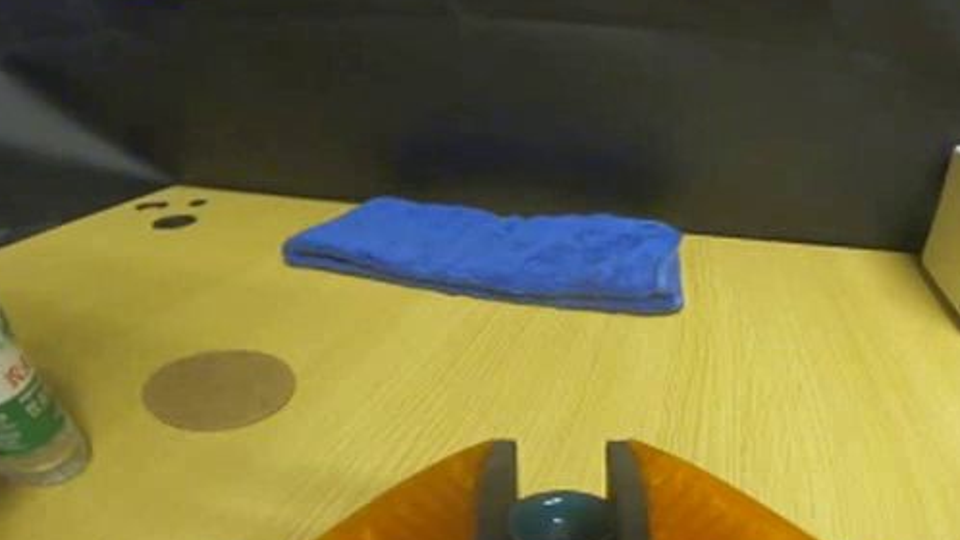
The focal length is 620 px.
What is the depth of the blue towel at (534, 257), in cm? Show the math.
Physical size ≈ 34.1 cm
Edges: (292, 237), (678, 269)
Size in the image = √((678 − 292)² + (269 − 237)²) = 387 px
Distance = focal length × physical size / size in the image = 620 × 34.1 / 387 = 54.6 cm
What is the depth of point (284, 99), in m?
0.595
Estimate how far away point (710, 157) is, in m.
0.570
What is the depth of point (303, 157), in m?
0.635
